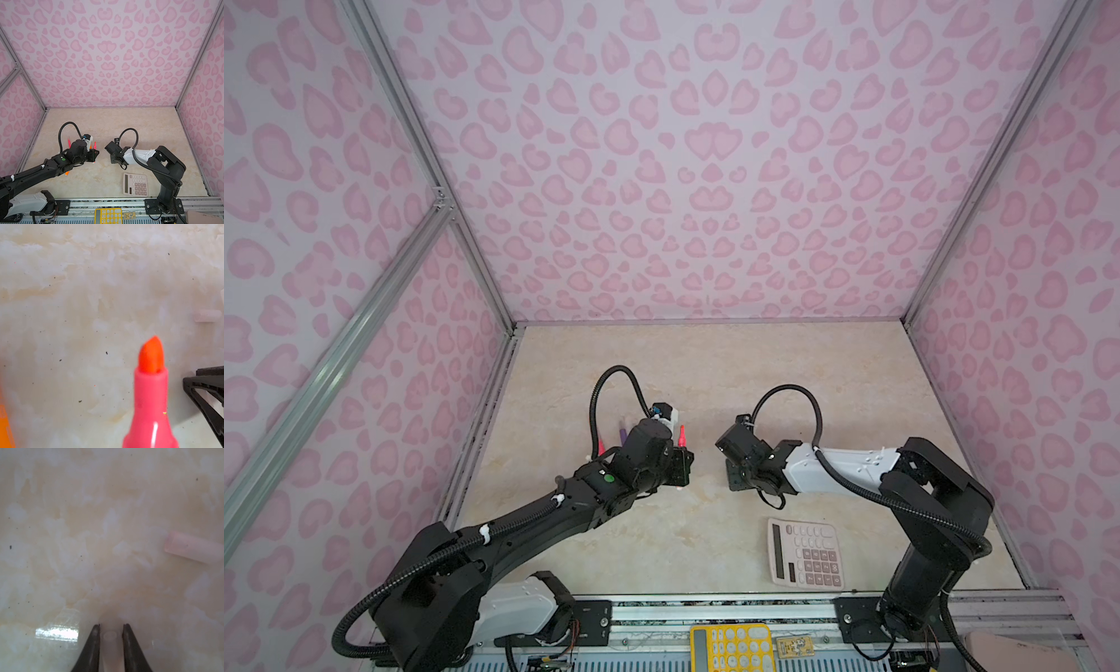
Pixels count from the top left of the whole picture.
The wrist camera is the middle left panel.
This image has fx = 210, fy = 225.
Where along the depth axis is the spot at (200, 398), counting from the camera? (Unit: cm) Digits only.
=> 20.7
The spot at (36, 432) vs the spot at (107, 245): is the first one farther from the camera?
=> No
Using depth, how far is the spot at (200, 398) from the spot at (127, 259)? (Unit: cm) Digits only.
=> 16.7
